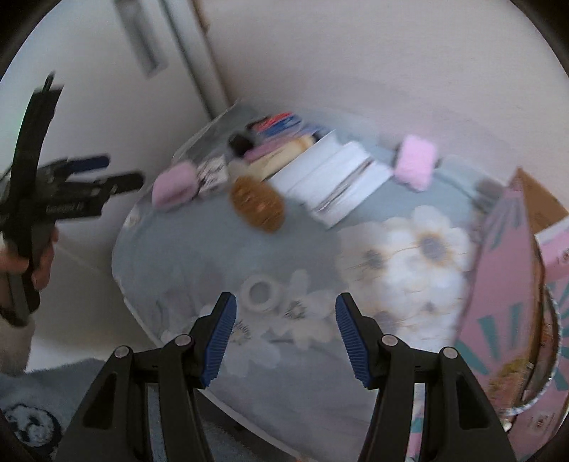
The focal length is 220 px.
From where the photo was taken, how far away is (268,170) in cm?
28.0

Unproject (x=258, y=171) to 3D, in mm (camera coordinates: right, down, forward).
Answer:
(-34, -78, 280)

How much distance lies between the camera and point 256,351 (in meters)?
0.182

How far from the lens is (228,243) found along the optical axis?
24.7 centimetres

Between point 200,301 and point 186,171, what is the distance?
0.171 meters

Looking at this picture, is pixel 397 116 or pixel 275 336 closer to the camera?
pixel 275 336

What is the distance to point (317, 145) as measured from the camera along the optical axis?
0.283m

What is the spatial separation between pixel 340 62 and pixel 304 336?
331 mm

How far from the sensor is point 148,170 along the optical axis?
0.323 m

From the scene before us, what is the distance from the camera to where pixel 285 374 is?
0.167 metres

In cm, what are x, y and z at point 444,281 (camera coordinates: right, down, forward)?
(16.8, 5.1, 18.2)

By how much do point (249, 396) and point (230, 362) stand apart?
1.52 inches

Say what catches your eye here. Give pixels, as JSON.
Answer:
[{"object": "grey rug", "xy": [46, 402]}, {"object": "pink container", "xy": [505, 277]}, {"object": "white tape ring", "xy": [261, 293]}]

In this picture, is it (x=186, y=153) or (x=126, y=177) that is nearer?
(x=126, y=177)

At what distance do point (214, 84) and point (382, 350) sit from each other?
0.434 m

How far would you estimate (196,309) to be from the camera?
0.211m

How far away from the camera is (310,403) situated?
0.149 metres

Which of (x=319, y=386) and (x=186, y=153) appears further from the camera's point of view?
(x=186, y=153)
